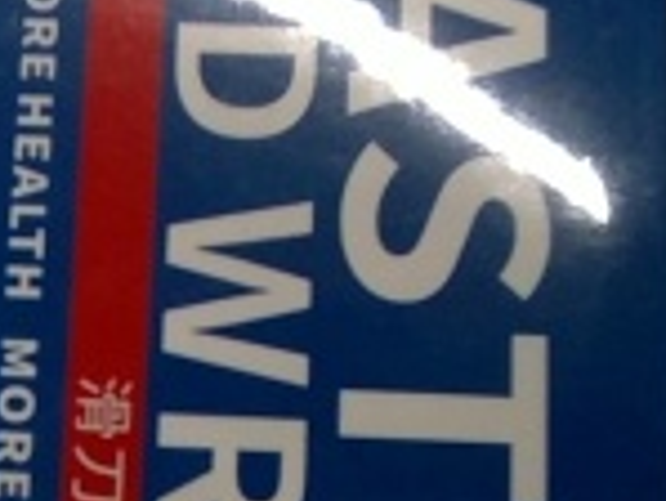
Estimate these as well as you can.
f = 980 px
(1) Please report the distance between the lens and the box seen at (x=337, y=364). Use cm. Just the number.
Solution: 6.2
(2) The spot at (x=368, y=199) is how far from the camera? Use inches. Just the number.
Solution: 2.5
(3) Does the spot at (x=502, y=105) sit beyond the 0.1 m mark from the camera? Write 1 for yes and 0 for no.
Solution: 0
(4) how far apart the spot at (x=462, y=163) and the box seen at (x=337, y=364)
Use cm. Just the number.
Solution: 1.5
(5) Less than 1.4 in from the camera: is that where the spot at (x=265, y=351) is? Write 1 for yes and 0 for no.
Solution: 0
